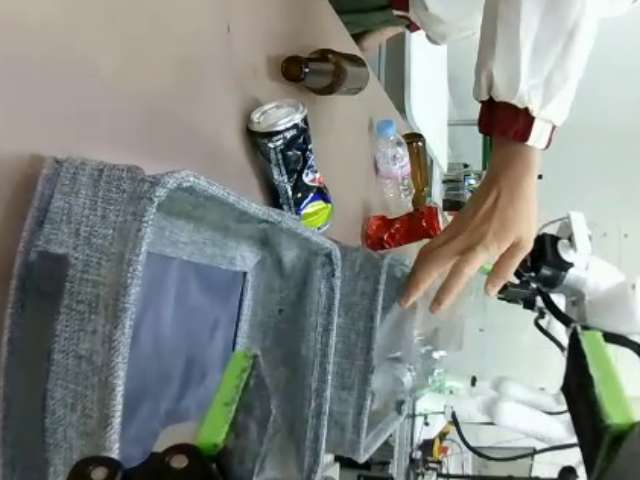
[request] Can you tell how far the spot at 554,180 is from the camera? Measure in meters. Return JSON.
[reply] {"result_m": 3.58}
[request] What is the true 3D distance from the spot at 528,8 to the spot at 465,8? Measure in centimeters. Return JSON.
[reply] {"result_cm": 24}
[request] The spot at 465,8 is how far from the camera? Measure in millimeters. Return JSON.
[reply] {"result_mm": 687}
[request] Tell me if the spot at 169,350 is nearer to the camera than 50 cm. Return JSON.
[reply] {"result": true}
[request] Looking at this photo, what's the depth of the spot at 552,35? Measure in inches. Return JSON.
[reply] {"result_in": 19}
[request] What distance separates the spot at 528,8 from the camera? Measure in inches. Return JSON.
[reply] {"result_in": 18}
